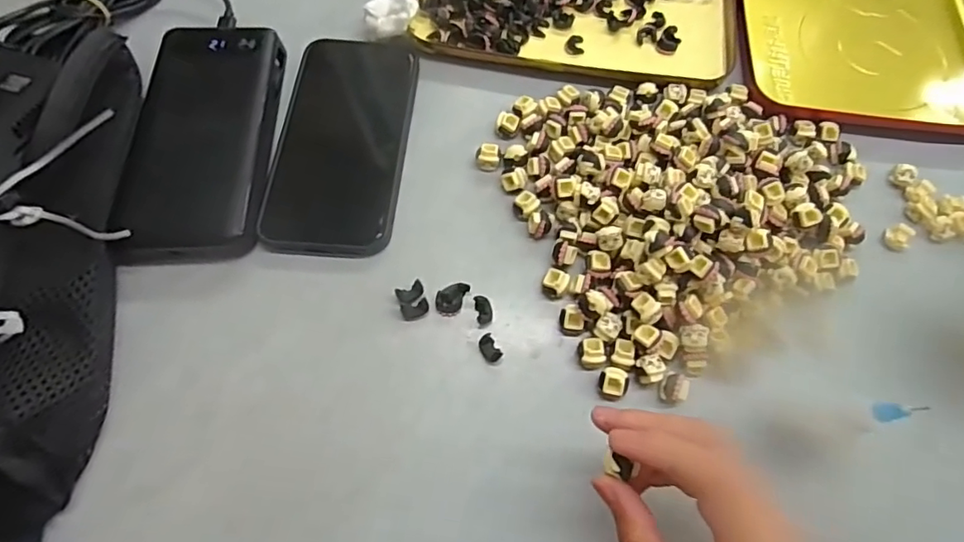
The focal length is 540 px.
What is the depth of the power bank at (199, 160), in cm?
34.3
